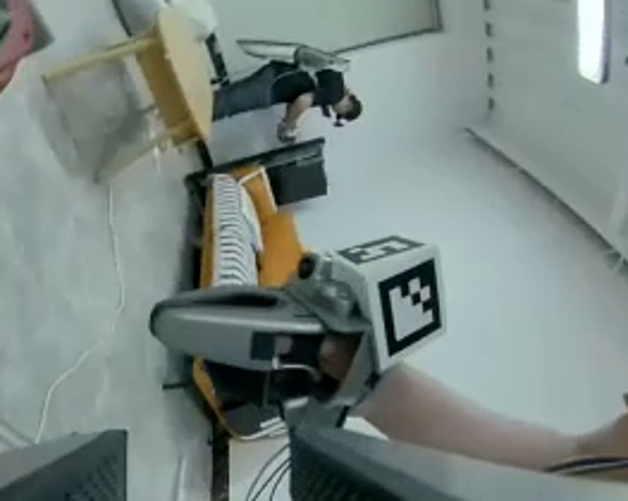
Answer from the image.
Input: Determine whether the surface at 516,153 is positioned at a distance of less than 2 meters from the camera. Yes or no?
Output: No
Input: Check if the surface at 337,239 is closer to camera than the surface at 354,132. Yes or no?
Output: Yes
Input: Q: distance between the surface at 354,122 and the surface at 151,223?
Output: 2.26 meters
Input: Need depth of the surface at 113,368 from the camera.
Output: 0.96 meters
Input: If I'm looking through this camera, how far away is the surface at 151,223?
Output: 1.58 meters
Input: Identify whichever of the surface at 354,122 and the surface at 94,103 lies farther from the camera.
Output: The surface at 354,122
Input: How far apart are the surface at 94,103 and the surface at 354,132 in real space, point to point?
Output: 2.42 meters
